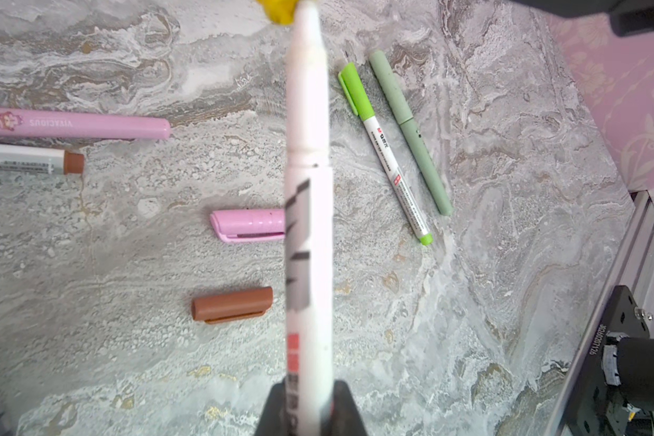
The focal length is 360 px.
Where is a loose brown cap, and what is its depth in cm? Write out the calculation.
Position in the image: (232, 304)
Edges: (191, 312), (273, 300)
Apparent span = sqrt((273 - 191)**2 + (312 - 300)**2) = 83 px
True span ~ 4.2 cm
Depth = focal length * true span / apparent span = 360 * 4.2 / 83 = 18.2 cm
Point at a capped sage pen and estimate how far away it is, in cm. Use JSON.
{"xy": [411, 132], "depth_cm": 28.8}
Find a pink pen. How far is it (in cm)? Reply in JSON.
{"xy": [55, 127], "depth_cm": 16.4}
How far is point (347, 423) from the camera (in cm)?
7.6
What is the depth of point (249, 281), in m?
0.204
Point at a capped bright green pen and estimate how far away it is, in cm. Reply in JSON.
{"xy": [386, 155], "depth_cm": 26.8}
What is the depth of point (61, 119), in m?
0.165
